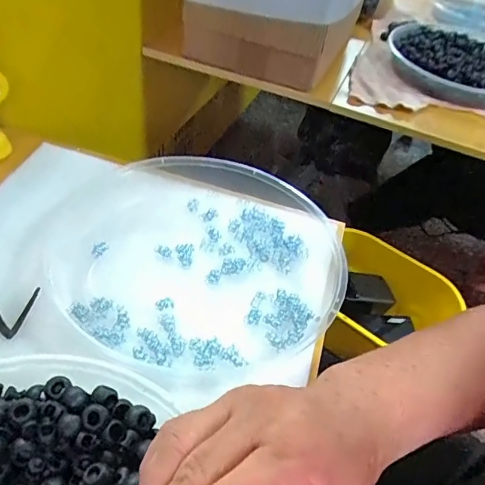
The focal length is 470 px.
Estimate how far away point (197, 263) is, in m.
0.389
